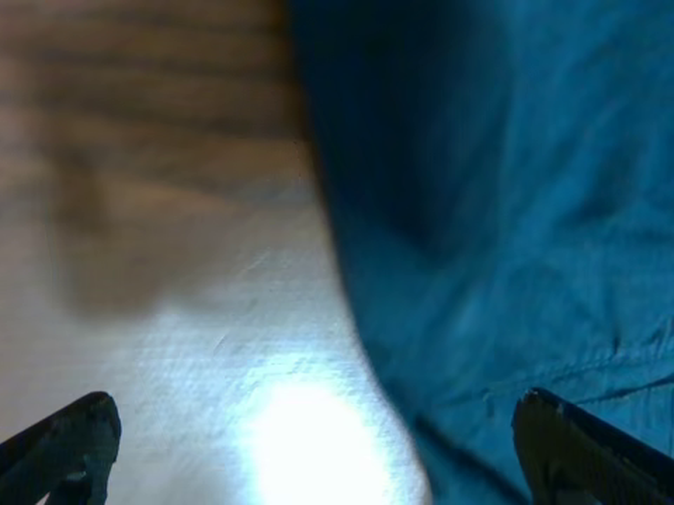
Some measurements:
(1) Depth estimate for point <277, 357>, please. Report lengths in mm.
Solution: I'd say 149 mm.
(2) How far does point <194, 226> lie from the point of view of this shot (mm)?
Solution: That's 135 mm.
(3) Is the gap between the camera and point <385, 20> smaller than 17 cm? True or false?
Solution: True.
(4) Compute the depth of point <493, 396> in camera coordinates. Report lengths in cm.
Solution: Looks like 17.0 cm.
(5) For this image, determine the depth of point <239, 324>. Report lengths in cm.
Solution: Its depth is about 14.4 cm.
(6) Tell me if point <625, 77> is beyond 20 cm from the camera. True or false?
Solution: False.
